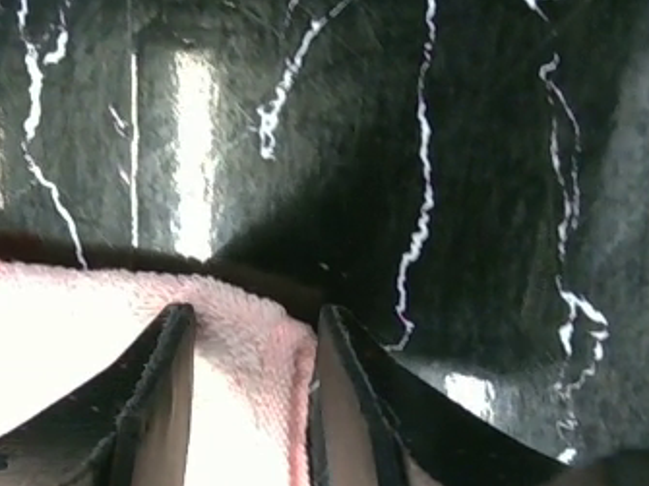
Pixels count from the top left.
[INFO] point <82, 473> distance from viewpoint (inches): 3
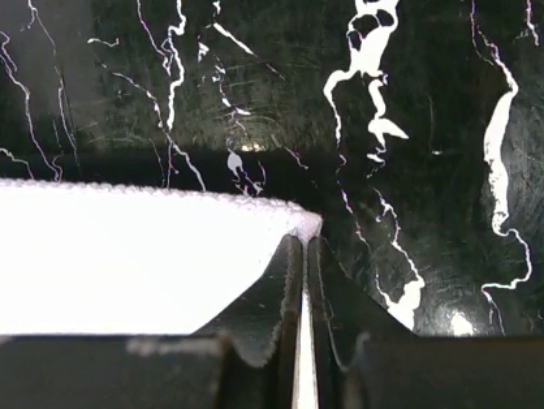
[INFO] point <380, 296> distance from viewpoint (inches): 7
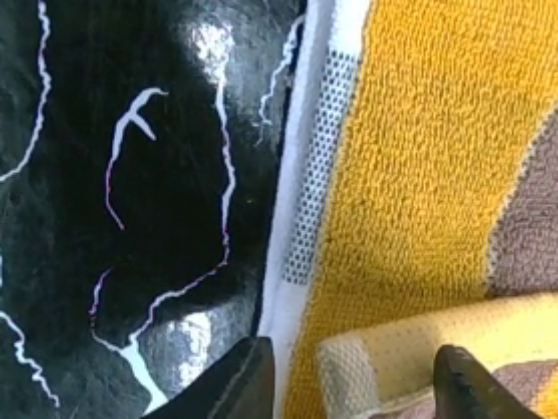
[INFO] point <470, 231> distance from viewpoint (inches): 7
